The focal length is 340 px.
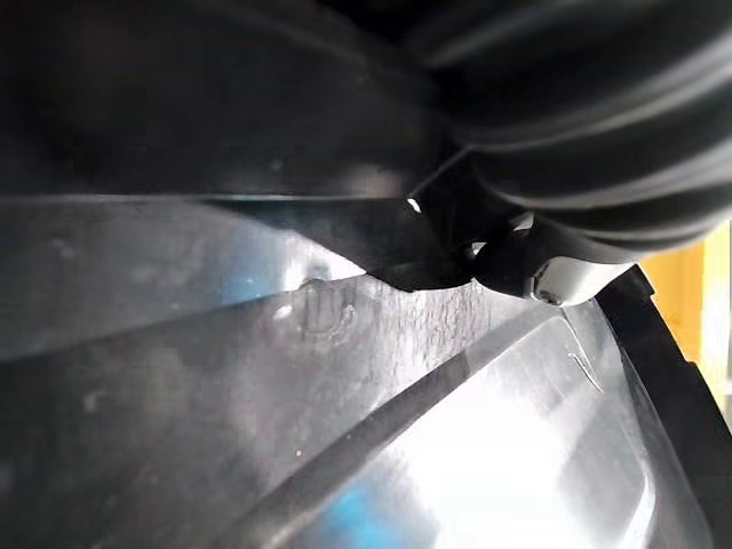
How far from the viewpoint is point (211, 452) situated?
0.09 meters

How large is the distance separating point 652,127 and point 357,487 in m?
0.12

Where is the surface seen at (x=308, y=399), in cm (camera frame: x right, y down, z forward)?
(-2.2, 3.5, 10.9)

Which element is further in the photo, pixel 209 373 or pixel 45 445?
pixel 209 373

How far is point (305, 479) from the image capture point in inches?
4.03

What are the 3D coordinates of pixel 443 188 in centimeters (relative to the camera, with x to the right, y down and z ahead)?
(2.5, -4.0, 13.4)

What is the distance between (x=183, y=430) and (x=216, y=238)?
0.175 feet

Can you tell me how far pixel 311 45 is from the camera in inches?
2.17

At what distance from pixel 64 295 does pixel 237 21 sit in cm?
7.8

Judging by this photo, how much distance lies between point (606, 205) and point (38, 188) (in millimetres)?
128

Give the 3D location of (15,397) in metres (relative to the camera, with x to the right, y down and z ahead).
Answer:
(-0.066, 0.019, 0.060)

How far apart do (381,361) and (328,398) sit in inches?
0.83

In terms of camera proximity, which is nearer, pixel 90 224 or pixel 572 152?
pixel 572 152

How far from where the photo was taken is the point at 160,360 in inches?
3.53

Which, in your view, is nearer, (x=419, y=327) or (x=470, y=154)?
(x=470, y=154)

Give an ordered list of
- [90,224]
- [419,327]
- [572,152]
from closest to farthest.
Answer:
[572,152], [90,224], [419,327]

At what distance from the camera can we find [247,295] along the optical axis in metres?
0.11

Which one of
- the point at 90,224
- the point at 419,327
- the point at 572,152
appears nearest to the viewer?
the point at 572,152

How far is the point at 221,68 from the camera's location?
74 mm

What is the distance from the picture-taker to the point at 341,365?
110mm

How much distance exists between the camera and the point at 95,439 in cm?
7.7

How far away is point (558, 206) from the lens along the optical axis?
81 millimetres
